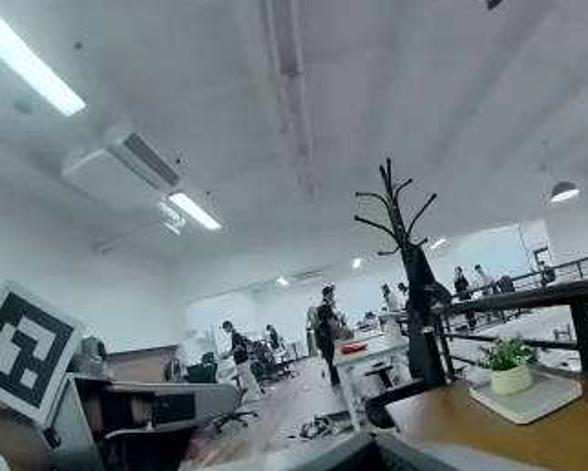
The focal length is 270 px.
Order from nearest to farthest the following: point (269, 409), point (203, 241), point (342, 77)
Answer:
1. point (342, 77)
2. point (269, 409)
3. point (203, 241)

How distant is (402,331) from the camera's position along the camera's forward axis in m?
2.622

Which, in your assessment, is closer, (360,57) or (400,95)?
(360,57)

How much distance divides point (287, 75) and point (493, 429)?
3.049m

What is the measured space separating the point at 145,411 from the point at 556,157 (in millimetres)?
6309

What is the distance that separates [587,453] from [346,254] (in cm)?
473.0

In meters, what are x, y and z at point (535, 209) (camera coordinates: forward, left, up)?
(3.980, -4.392, 0.753)

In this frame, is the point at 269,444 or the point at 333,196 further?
the point at 333,196

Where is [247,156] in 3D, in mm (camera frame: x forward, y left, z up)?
(3872, 635, 1063)

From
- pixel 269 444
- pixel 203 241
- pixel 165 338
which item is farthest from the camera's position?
pixel 203 241

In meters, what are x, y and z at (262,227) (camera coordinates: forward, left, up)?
(5.223, 0.580, 0.154)

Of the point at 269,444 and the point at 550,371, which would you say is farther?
the point at 269,444

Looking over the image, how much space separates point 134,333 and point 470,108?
6025mm

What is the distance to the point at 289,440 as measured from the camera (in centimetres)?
238.7

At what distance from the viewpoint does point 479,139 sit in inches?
155.43

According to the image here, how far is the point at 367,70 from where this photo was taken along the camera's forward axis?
9.478 ft

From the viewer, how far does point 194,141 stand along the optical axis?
338.6cm

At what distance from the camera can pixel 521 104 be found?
3155 mm

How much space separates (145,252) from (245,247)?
182.4 cm

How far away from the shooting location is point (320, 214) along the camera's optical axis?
16.506ft

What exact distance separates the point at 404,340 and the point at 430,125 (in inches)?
127.10

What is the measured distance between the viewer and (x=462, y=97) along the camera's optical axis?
10.735 ft

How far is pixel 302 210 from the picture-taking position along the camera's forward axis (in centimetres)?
508.9
